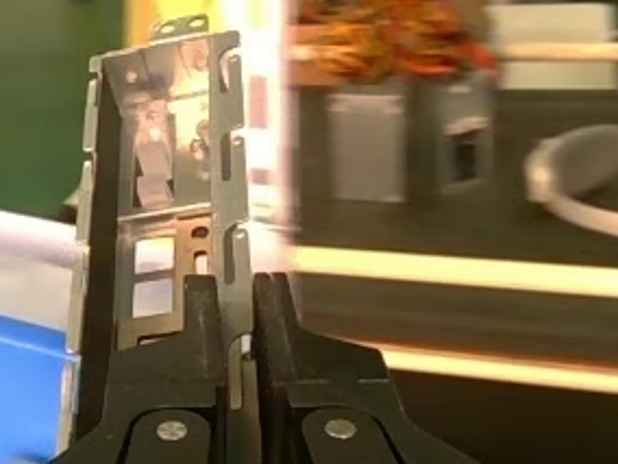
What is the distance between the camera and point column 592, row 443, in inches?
55.2 inches
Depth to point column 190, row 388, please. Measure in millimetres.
130 millimetres
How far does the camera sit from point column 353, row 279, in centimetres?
105.1 centimetres
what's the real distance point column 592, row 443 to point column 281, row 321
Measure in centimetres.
134.7 centimetres
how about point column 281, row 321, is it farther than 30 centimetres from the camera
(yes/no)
no
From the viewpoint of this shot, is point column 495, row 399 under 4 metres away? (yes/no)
yes
